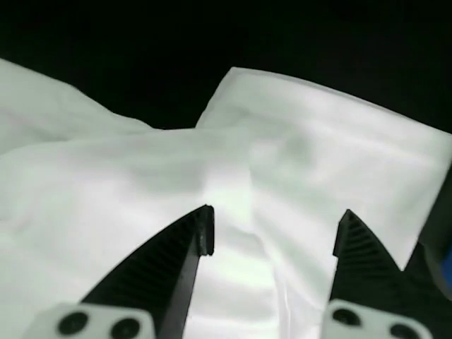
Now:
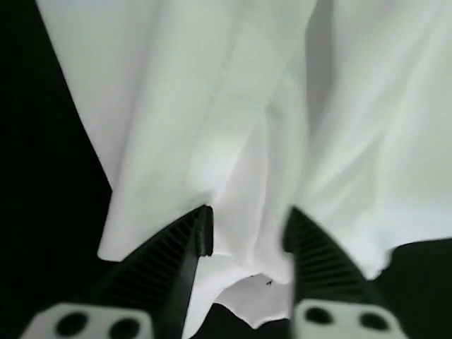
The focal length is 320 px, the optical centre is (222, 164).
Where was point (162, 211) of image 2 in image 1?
[21, 281]
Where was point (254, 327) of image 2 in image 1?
out of view
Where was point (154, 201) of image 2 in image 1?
[10, 274]
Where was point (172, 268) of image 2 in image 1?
on the gripper
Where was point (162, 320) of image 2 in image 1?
on the gripper
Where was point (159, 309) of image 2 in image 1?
on the gripper
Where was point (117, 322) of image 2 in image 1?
on the gripper
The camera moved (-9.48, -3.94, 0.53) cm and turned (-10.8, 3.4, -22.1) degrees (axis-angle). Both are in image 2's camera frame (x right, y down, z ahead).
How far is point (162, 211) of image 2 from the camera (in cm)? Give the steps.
In image 1: (21, 281)
Lens distortion: small
With the camera's turn undone = (21, 281) rotated by (10.8, -3.4, 22.1) degrees = (-19, 134)
Parallax in x = -19 - 162 = -181 px
Pixels from centre = -19 - 222 = -241 px
Depth = (focal length × move right - pixels from centre × move ahead) / parallax = (320 × (-9.48) - (-241) × 0.53) / (-181) = (-3033.6 - (-127.73)) / (-181) = -2905.87 / (-181) = 16.1 cm
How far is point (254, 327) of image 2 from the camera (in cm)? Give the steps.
In image 1: out of view, so can't triangulate
Estimated depth ≈ 18.7 cm
